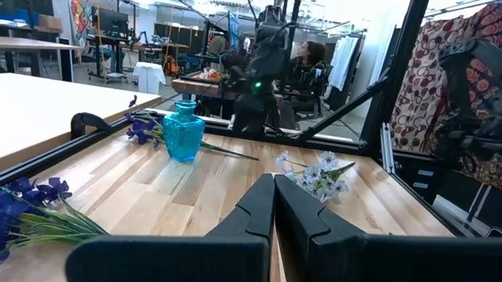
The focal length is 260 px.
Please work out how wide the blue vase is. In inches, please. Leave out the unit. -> 3.1
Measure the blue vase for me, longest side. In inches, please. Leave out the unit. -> 5.1
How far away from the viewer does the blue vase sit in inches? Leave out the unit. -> 19.9
